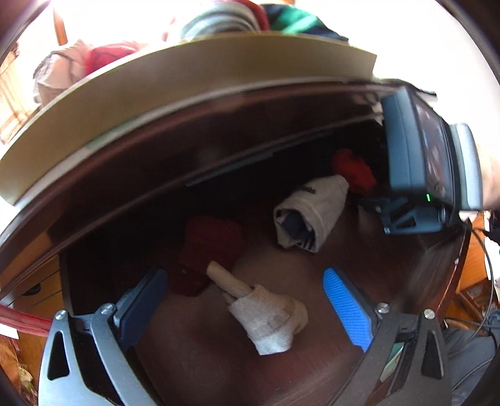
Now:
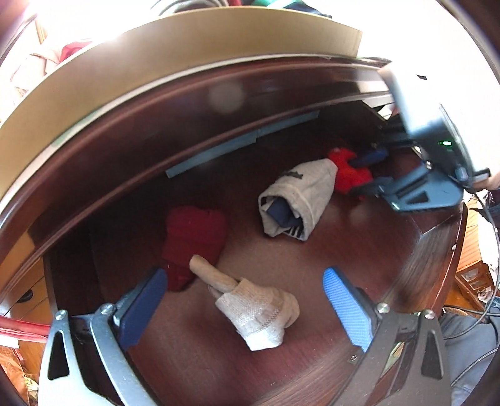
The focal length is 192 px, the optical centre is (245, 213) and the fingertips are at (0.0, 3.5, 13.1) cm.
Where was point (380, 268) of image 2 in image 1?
[386, 280]
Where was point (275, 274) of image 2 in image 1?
[286, 283]
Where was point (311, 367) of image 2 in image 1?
[316, 373]
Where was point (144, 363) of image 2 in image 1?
[151, 362]
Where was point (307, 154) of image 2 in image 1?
[322, 171]
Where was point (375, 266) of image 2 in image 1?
[382, 278]
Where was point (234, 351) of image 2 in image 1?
[242, 356]
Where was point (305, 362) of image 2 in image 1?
[310, 369]
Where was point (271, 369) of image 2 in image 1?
[277, 374]
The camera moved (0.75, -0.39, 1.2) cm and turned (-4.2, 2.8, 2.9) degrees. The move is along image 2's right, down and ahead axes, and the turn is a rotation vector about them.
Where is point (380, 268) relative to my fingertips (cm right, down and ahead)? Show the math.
In image 1: (386, 280)
Lens distortion: too large to triangulate
Depth ≈ 19.9 cm
Right of the camera ≈ 17.8 cm
Down from the camera ≈ 7.2 cm
From the fingertips = (right, down, depth) − fingertips = (17.8, 7.2, 19.9) − (0.0, 3.5, 13.1) = (17.8, 3.7, 6.8) cm
Is that point where the fingertips would close? no
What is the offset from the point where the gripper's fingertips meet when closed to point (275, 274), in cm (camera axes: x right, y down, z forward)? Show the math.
In image 1: (286, 283)
Lens distortion: small
Corrected for the turn = (286, 283) rotated by (4.2, -2.8, -2.9) degrees = (278, 265)
Shift in y = 265 − 274 = -9 px, too small to triangulate
Depth ≈ 19.6 cm
Right of the camera ≈ 3.2 cm
Down from the camera ≈ 6.5 cm
From the fingertips = (right, down, depth) − fingertips = (3.2, 6.5, 19.6) − (0.0, 3.5, 13.1) = (3.2, 3.0, 6.5) cm
Is that point where the fingertips would close? no
